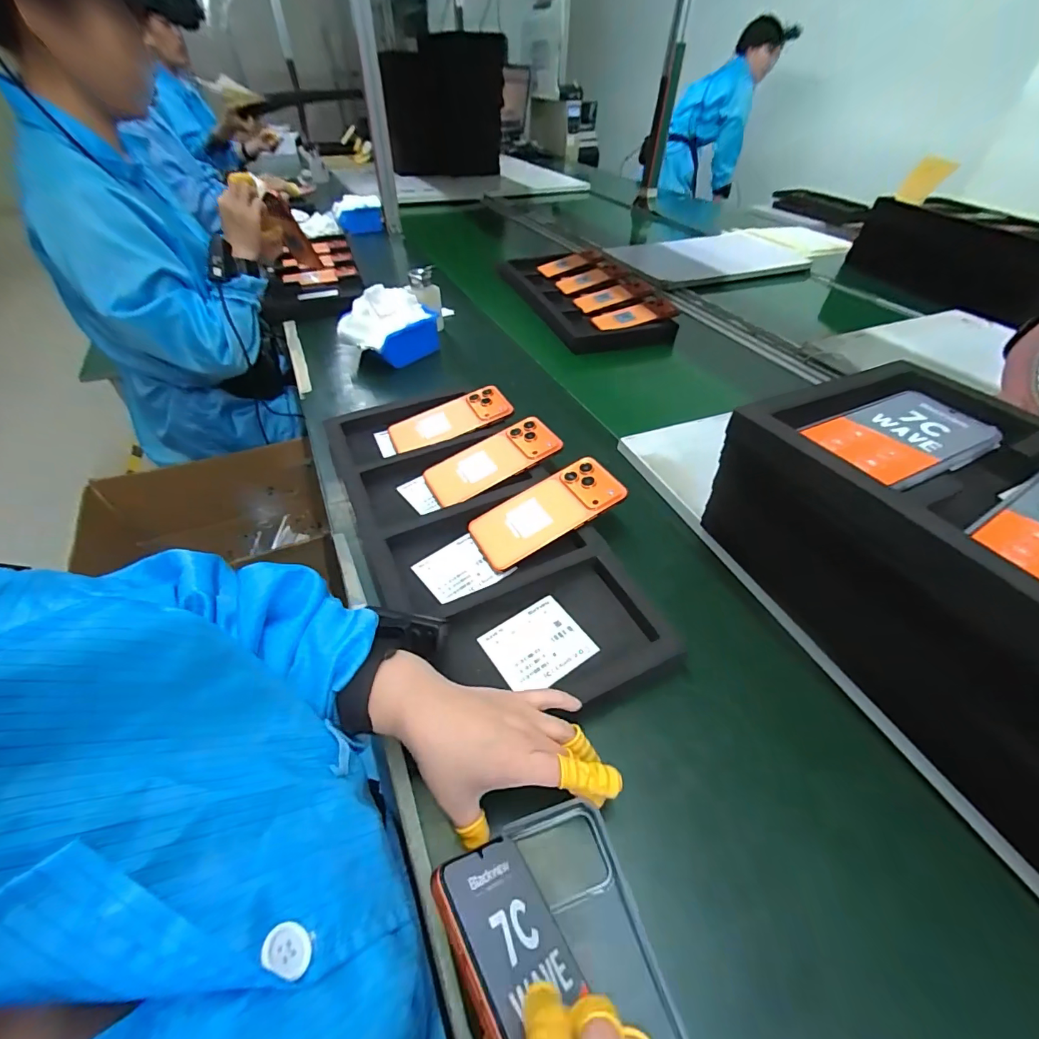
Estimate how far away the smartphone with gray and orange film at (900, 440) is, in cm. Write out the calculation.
Edge pixels: (799, 431), (1001, 443)
Physical size across the line of sight ~ 15.8 cm
Size in pixels = sqrt((1001 - 799)**2 + (443 - 431)**2) = 202 px
Focal length ~ 450 px
Distance = focal length * physical size / size in pixels = 450 * 15.8 / 202 = 35.2 cm
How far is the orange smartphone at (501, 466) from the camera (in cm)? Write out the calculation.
Edge pixels: (432, 494), (552, 431)
Physical size across the line of sight ~ 16.7 cm
Size in pixels = sqrt((552 - 432)**2 + (494 - 431)**2) = 136 px
Distance = focal length * physical size / size in pixels = 450 * 16.7 / 136 = 55.3 cm
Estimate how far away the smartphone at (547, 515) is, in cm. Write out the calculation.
Edge pixels: (479, 551), (611, 474)
Physical size across the line of sight ~ 16.5 cm
Size in pixels = sqrt((611 - 479)**2 + (551 - 474)**2) = 153 px
Distance = focal length * physical size / size in pixels = 450 * 16.5 / 153 = 48.5 cm
